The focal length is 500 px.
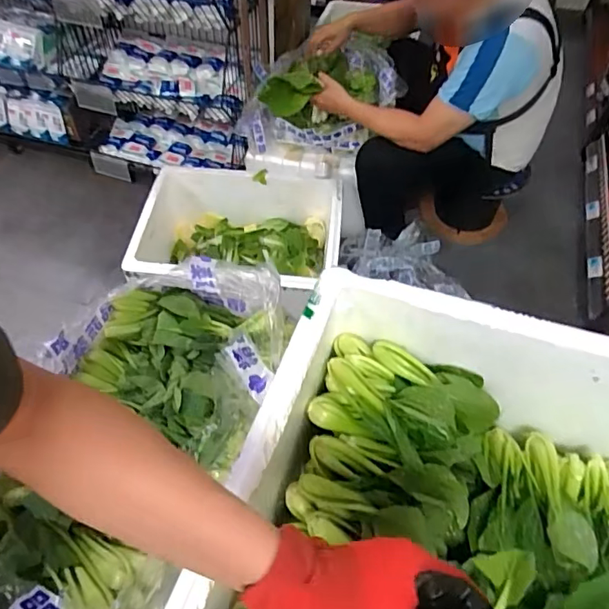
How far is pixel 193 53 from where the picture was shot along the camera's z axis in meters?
1.755

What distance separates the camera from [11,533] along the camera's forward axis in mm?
566

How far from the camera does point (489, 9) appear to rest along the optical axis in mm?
2257

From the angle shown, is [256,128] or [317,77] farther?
[256,128]

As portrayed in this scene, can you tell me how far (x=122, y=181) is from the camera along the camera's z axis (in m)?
1.963

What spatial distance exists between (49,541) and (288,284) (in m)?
0.890

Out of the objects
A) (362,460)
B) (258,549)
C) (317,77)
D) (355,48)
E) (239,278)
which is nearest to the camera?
(258,549)

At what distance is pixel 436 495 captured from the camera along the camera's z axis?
1.899ft

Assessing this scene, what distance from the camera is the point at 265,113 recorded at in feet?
5.351

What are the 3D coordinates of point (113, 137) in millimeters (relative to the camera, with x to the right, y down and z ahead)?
(-775, -677, 1921)

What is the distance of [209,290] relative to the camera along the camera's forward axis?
76.3cm

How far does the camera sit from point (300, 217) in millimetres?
1701

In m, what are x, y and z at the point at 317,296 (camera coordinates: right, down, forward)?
(0.013, -0.011, 0.602)

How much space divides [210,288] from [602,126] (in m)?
1.920

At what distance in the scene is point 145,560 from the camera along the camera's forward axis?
0.546m

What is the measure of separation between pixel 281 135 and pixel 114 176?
77.3 cm

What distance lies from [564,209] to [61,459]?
1.987 metres

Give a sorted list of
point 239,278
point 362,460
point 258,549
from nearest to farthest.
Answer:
point 258,549 → point 362,460 → point 239,278

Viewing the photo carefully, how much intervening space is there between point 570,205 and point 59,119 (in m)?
2.035

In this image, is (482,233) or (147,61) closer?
(147,61)

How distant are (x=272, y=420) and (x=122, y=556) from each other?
9.41 inches

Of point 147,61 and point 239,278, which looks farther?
point 147,61

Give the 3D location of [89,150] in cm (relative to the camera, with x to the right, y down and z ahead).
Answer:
(-86.1, -61.6, 188.4)
